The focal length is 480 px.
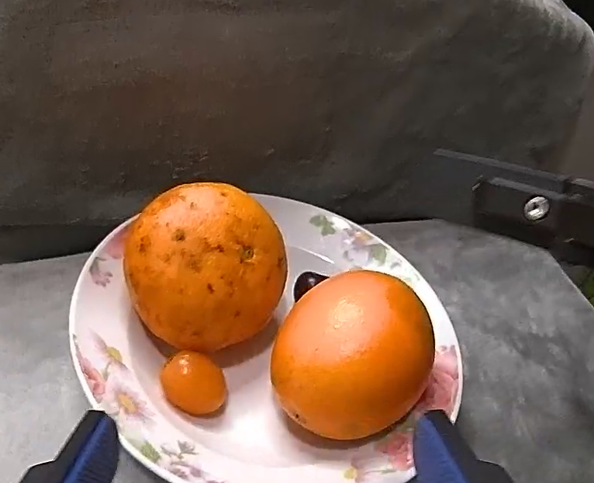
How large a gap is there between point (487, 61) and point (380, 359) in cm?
23.1

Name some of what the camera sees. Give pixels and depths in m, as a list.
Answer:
- smooth orange [351,355]: 0.164 m
- floral plate [253,477]: 0.153 m
- small tangerine [192,382]: 0.177 m
- speckled orange [204,265]: 0.178 m

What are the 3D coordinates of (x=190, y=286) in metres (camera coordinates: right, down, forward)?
(-0.040, 0.017, 0.176)

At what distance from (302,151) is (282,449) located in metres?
0.171

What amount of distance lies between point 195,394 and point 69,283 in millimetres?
98

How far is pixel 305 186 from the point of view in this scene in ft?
0.987

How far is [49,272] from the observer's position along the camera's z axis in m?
0.225

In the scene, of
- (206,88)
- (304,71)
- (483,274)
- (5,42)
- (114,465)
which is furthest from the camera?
(483,274)

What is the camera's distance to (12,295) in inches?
8.16

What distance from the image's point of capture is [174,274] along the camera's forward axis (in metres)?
0.175

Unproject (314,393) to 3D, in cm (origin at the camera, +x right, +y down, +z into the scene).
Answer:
(0.7, 5.3, 16.3)

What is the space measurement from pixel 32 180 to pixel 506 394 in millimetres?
276

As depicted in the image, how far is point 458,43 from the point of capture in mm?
273

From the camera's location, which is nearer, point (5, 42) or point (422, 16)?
point (5, 42)

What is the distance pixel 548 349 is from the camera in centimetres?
28.1

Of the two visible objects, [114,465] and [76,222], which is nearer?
[114,465]

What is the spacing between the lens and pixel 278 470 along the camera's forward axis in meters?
0.162

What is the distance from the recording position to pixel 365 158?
0.306 meters
